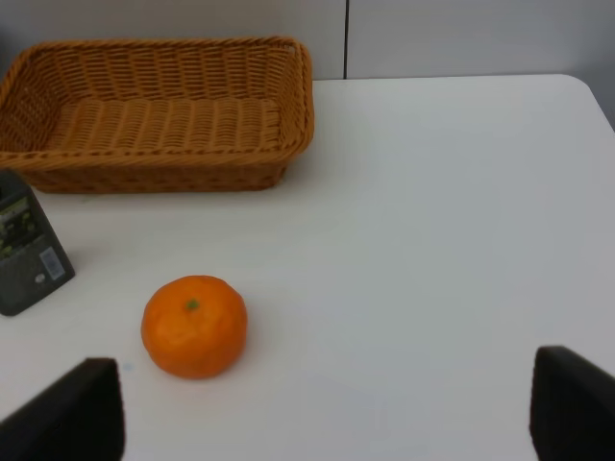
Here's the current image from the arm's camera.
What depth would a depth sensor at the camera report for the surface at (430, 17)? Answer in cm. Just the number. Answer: 61.9
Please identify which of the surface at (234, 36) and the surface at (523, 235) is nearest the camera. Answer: surface at (523, 235)
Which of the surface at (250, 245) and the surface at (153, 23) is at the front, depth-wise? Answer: surface at (250, 245)
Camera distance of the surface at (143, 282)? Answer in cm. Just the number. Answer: 48.2
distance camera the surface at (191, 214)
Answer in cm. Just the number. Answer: 53.6
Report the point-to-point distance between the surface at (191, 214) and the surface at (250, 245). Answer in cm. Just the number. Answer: 6.9
